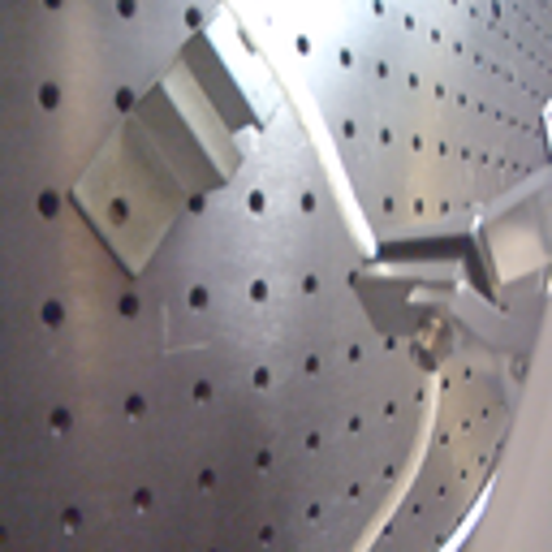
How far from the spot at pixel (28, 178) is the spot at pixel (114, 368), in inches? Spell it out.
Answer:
two inches
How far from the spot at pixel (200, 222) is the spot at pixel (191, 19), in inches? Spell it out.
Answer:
two inches
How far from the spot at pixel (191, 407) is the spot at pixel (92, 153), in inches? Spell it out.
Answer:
three inches
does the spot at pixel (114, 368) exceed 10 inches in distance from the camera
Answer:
no
